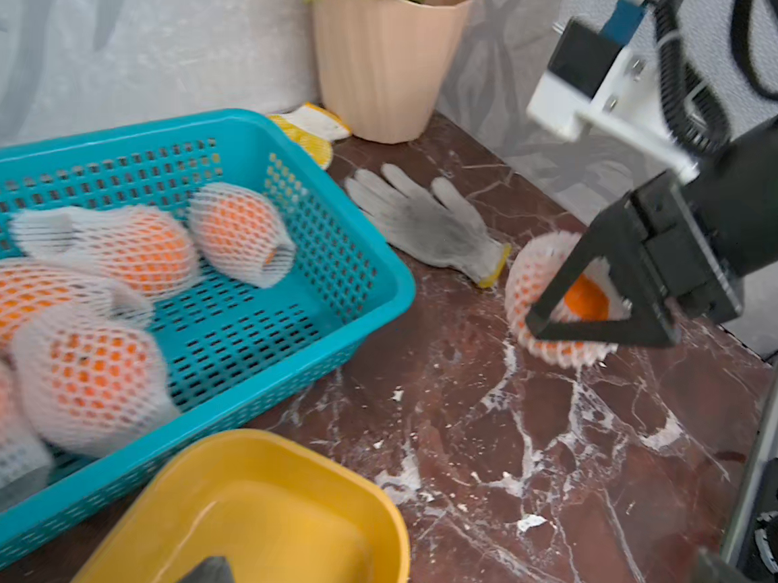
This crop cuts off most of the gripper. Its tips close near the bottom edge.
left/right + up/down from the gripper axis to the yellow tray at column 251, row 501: Left: 6.0 inches, then down: 6.9 inches
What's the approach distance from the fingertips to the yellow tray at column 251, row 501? ~7.1 inches
